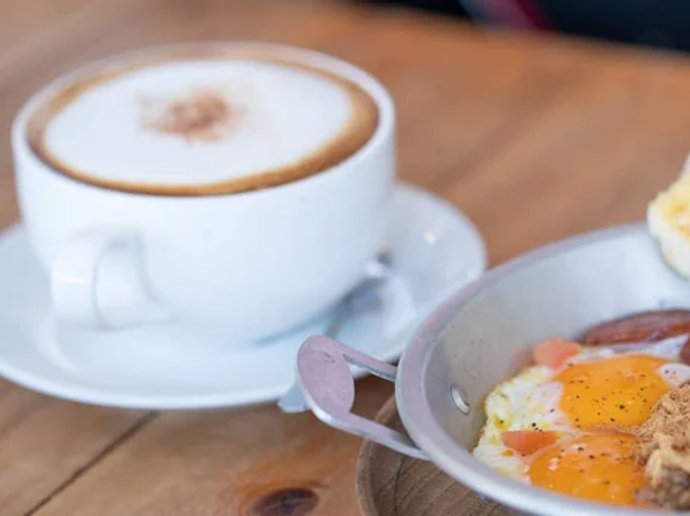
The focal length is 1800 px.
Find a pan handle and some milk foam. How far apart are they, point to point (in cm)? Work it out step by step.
Pan handle: pixel (340, 391), depth ~ 44.1 cm
Milk foam: pixel (199, 121), depth ~ 55.6 cm
Difference in the image plane ~ 9.2 cm
Depth difference = 55.6 - 44.1 = 11.5 cm
Distance = sqrt(difference in the image plane**2 + depth difference**2) = sqrt(9.2**2 + 11.5**2) = 14.7 cm
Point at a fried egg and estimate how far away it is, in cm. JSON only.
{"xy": [605, 419], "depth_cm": 46.9}
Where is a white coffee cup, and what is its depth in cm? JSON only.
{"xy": [216, 229], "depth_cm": 52.0}
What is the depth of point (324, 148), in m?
0.544
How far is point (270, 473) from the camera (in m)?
0.509
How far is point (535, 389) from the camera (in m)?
0.484
